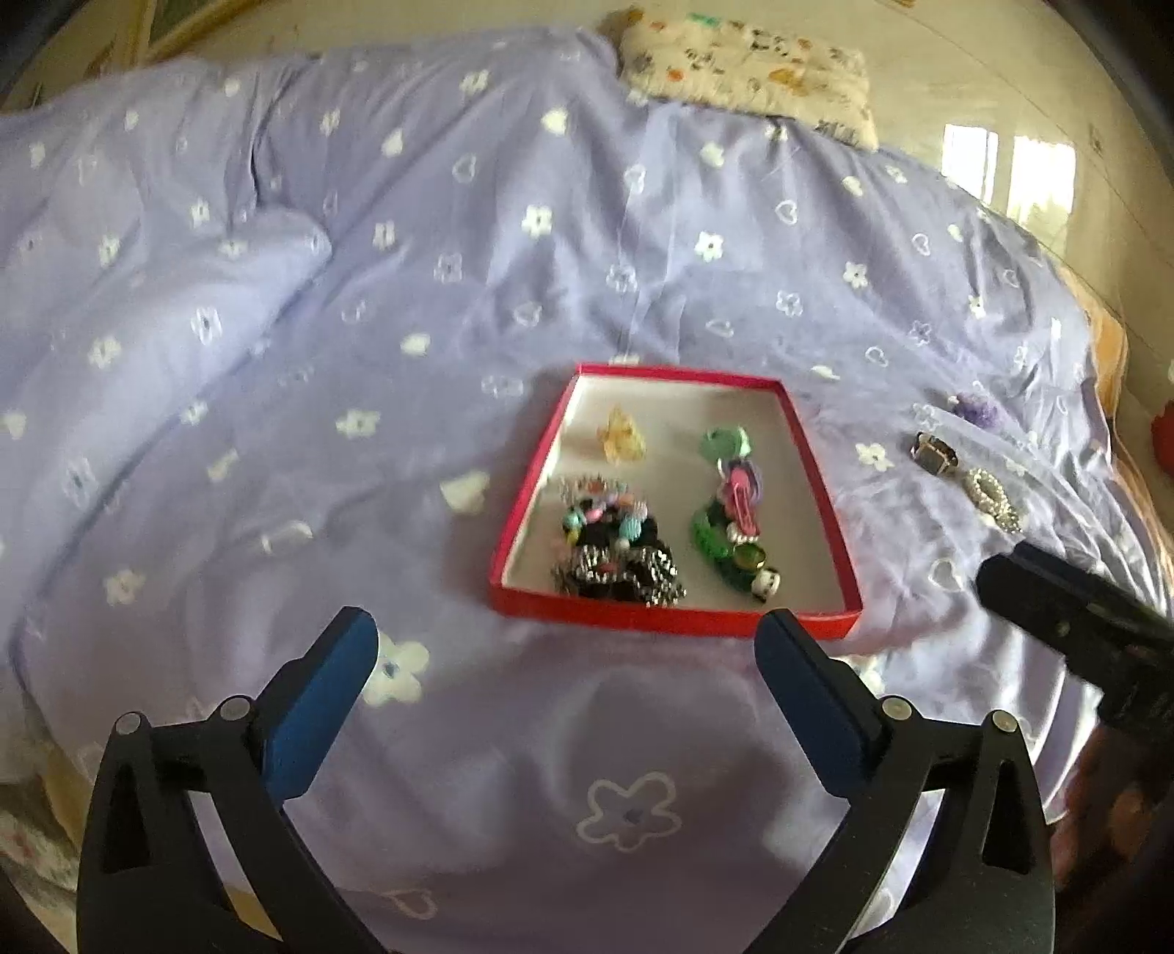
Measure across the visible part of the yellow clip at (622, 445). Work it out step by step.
Real size ≈ 4.2 cm
Edges: (607, 415), (631, 462)
Size in the image = √((631 − 607)² + (462 − 415)²) = 53 px
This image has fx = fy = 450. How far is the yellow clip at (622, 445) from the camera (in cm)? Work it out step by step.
Depth = focal length × real size ÷ size in the image = 450 × 4.2 ÷ 53 = 35.7 cm
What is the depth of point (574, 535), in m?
0.281
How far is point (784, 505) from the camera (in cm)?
31.1
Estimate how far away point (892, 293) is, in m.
0.518
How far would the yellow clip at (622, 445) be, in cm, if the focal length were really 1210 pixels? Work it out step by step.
Depth = focal length × real size ÷ size in the image = 1210 × 4.2 ÷ 53 = 95.9 cm
